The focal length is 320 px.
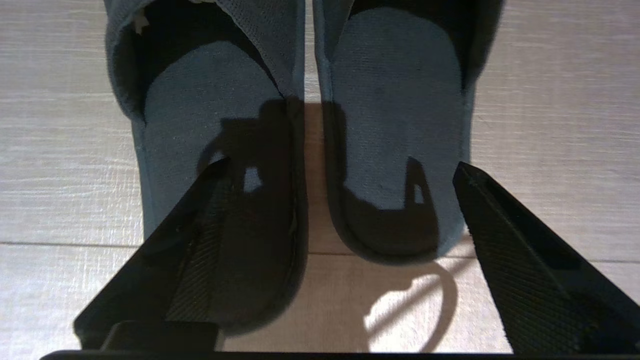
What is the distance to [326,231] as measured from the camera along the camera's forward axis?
7.30 inches

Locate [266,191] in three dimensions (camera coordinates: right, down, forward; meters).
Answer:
(-0.025, 0.006, 0.156)

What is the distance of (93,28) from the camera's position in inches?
7.02

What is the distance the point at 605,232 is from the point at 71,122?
329mm

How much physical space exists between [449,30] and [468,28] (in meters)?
0.011

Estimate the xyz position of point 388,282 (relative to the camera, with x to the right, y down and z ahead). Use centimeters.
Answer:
(4.1, 6.0, 18.8)

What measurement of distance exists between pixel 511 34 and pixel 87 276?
29.0 cm

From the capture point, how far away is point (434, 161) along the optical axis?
17.7cm

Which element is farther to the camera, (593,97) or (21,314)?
(593,97)

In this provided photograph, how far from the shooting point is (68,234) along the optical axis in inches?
6.74

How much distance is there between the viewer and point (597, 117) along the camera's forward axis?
0.207 m

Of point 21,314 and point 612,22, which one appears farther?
point 612,22

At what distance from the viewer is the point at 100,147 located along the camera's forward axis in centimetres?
17.5

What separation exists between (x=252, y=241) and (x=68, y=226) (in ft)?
0.344

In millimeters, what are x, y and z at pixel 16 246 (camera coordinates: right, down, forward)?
(-159, 35, 168)

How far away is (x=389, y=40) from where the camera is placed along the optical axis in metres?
0.185

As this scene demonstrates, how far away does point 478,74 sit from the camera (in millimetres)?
181

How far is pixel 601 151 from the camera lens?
0.676 feet

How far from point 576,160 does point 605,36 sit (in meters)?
0.088

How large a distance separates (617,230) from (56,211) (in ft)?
1.107
